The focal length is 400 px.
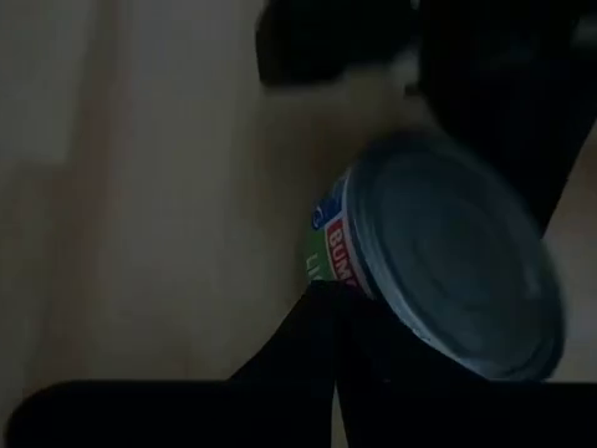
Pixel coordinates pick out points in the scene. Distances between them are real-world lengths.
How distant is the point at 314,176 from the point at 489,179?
0.214ft

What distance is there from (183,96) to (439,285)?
120 mm

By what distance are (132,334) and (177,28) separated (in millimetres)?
129

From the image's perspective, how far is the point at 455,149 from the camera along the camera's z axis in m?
0.138

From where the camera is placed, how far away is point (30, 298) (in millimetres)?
118

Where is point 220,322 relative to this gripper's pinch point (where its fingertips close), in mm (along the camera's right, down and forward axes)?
(-35, 13, 24)

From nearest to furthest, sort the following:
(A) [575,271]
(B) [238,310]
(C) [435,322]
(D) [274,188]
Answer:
1. (C) [435,322]
2. (B) [238,310]
3. (D) [274,188]
4. (A) [575,271]

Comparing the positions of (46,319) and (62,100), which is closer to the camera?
(46,319)

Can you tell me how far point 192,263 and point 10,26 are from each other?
0.375ft

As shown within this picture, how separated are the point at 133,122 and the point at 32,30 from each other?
5.3 cm

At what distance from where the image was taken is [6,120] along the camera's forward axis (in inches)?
5.37

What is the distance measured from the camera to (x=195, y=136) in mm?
157

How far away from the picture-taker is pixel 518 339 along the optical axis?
0.390 feet

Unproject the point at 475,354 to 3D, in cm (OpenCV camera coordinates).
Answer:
(5.0, 3.7, 11.3)

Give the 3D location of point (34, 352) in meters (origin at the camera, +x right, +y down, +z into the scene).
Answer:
(-0.075, 0.037, 0.113)

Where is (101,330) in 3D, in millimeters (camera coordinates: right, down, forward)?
(-60, 32, 121)

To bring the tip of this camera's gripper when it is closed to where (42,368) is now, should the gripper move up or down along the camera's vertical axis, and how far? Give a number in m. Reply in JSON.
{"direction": "down", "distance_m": 0.022}

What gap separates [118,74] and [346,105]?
9.7 centimetres

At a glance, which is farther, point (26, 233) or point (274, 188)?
point (274, 188)

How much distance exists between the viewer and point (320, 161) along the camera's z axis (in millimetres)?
171

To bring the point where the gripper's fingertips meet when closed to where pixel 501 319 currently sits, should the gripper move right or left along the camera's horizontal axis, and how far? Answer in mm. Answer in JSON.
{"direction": "right", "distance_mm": 51}

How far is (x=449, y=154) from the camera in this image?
0.449 feet

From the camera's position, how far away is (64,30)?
6.17 inches

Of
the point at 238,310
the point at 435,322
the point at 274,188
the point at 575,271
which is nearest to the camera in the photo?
the point at 435,322

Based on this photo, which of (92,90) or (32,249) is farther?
(92,90)

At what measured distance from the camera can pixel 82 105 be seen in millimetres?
147

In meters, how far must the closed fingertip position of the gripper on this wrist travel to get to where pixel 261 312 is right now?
0.038
